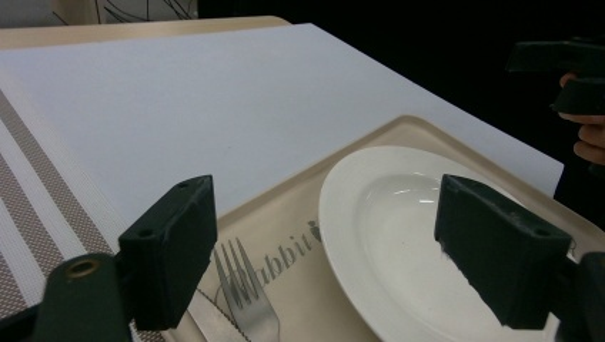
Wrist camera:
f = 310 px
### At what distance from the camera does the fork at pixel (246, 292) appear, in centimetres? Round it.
About 20 centimetres

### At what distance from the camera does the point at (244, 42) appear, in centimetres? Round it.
About 48 centimetres

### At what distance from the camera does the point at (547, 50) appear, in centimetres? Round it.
About 27 centimetres

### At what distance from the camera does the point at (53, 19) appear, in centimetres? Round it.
About 167 centimetres

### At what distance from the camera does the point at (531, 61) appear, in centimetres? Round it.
About 27 centimetres

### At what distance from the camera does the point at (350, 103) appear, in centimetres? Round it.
About 43 centimetres

